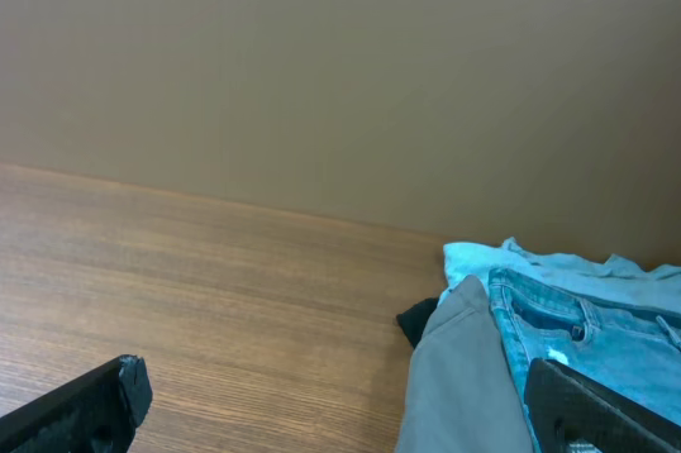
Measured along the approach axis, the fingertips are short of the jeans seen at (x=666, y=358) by 23.4 cm.
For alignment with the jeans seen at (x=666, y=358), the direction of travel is right.
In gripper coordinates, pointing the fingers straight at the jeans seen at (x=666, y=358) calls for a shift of 31.5 cm to the right and 20.7 cm down.
